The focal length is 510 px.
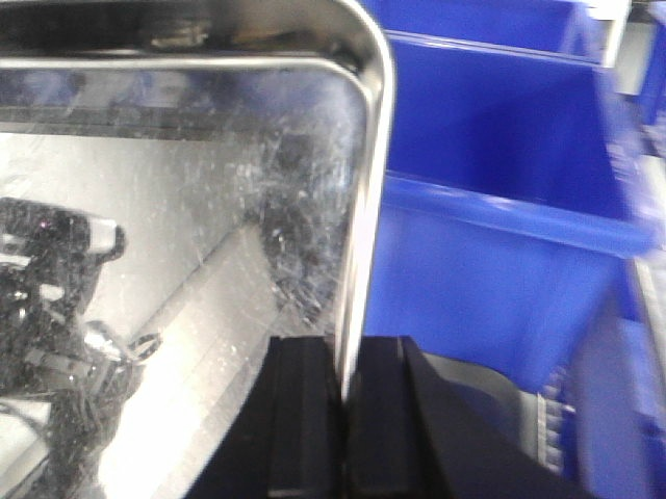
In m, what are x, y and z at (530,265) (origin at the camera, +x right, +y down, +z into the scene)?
(0.131, 0.022, 0.340)

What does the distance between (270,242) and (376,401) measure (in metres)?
0.076

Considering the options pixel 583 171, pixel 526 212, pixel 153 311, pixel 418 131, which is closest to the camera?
pixel 153 311

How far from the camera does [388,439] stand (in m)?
0.080

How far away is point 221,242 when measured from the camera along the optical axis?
0.532ft

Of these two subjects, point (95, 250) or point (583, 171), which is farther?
point (583, 171)

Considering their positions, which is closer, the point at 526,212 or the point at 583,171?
the point at 526,212

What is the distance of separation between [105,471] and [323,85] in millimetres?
139

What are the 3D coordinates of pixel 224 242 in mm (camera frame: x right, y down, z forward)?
(-34, 3, 162)

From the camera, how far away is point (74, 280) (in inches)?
6.47

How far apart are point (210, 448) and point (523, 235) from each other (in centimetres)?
22.7

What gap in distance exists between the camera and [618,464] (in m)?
0.324

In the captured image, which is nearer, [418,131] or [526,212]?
[526,212]

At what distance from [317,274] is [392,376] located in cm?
5.9

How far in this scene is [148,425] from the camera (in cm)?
15.8

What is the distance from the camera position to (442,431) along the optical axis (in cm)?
7.6

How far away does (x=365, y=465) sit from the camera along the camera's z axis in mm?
79

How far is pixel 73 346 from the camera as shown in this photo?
0.526 feet

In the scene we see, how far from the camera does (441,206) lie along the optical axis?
12.56 inches

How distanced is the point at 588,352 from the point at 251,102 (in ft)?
1.106

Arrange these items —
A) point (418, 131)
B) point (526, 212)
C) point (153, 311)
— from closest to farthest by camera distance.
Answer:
point (153, 311) < point (526, 212) < point (418, 131)

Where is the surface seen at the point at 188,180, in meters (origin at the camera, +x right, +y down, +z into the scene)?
(-0.044, -0.016, 0.161)

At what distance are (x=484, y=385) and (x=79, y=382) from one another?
1.095 feet
